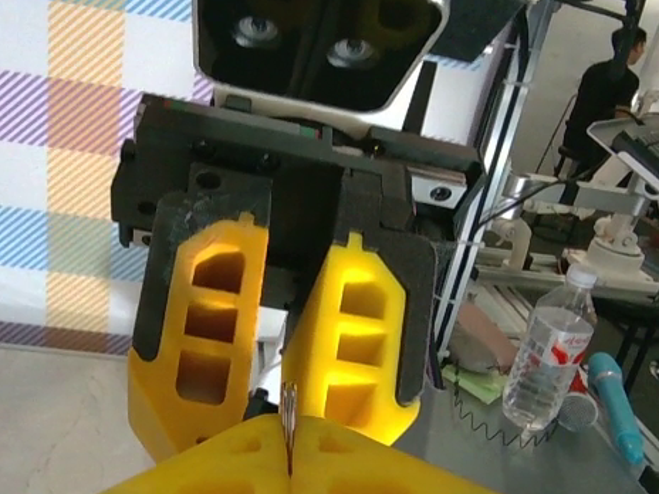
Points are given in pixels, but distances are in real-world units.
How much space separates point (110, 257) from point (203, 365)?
68.8 centimetres

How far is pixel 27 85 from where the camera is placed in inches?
25.49

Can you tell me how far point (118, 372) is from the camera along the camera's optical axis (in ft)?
2.275

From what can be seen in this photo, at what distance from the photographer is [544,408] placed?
29.43 inches

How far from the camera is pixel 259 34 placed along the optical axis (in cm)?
10.8

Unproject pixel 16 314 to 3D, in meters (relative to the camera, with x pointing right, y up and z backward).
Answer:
(-0.447, -0.097, -0.761)

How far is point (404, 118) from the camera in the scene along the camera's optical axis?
0.497m

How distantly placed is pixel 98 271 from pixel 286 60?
2.343 feet

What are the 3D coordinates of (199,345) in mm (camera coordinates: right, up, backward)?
(-27, -21, -116)

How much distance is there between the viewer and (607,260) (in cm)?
127.5

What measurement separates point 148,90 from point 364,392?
63.2 cm

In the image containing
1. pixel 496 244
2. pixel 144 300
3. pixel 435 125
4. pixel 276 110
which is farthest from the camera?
pixel 496 244

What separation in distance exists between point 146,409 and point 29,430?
57.0 centimetres

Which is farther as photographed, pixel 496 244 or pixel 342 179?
pixel 496 244

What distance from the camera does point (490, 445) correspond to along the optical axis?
71.8 cm

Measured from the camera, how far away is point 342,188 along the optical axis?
0.462 ft

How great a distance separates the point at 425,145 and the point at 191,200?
71 mm

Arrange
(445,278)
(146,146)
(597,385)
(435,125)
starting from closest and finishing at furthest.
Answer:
(146,146), (435,125), (445,278), (597,385)

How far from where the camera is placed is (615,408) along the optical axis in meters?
0.809

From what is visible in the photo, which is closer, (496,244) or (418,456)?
(418,456)

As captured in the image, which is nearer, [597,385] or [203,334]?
[203,334]

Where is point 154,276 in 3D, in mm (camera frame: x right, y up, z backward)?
(-38, -6, -118)

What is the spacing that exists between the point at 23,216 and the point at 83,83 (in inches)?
7.85
